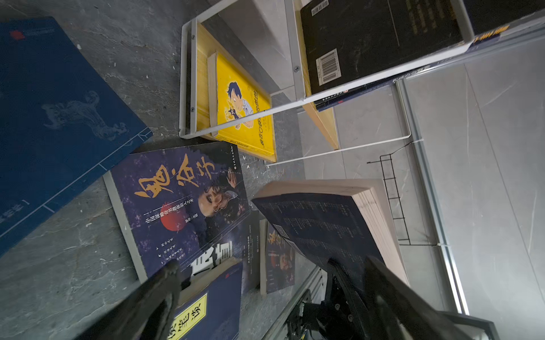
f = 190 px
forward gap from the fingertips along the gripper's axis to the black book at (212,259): 144 millimeters
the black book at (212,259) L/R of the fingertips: Left
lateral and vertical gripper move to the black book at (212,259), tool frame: 95 millimeters to the left; 178 millimeters down
